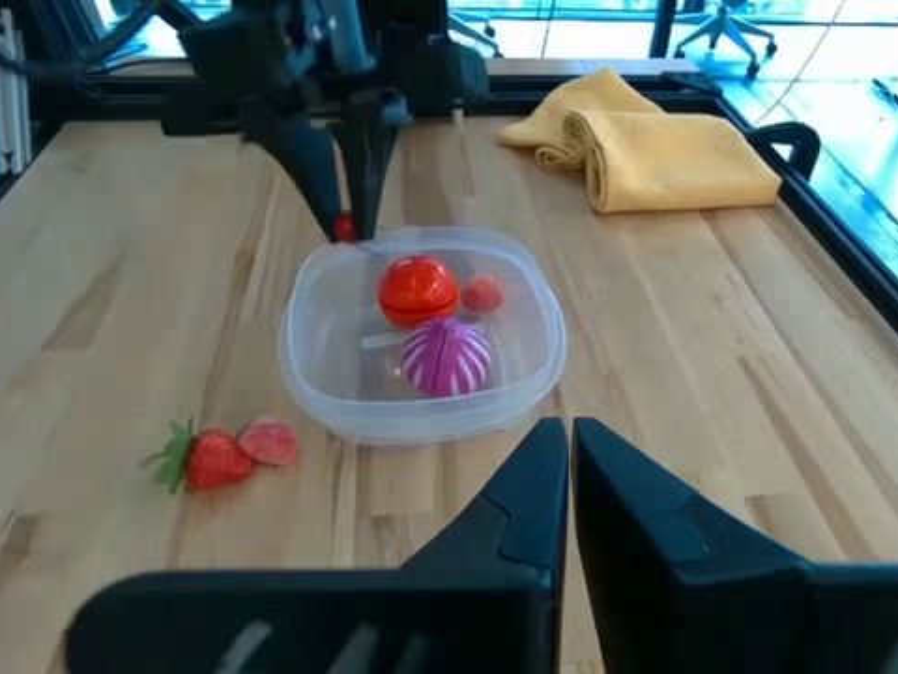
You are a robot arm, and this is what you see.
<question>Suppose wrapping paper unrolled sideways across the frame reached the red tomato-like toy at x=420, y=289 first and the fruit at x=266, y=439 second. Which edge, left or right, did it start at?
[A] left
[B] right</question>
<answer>[B]</answer>
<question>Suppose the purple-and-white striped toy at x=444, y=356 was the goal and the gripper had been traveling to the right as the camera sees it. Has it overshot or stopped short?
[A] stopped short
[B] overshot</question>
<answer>[B]</answer>
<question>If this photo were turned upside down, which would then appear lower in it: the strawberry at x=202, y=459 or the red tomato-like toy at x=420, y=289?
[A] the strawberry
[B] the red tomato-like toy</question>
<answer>[B]</answer>
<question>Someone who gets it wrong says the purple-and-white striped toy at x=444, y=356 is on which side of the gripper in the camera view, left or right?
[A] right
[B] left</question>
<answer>[A]</answer>
